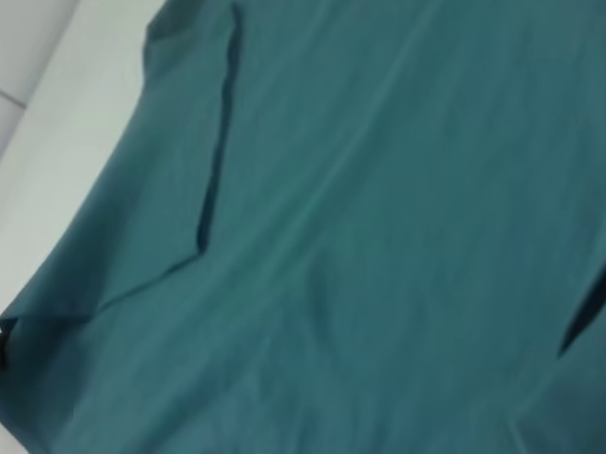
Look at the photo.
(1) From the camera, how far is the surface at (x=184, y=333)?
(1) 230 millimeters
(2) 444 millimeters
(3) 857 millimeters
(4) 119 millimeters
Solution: (2) 444 millimeters
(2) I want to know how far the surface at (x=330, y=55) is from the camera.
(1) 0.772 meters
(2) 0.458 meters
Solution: (2) 0.458 meters
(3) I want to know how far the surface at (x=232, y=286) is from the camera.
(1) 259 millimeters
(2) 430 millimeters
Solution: (2) 430 millimeters
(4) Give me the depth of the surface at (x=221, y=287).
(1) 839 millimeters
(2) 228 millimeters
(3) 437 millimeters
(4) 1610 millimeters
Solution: (3) 437 millimeters
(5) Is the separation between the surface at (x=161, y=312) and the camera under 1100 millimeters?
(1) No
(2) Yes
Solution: (2) Yes
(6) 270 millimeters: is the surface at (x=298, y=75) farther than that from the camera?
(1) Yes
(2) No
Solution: (1) Yes
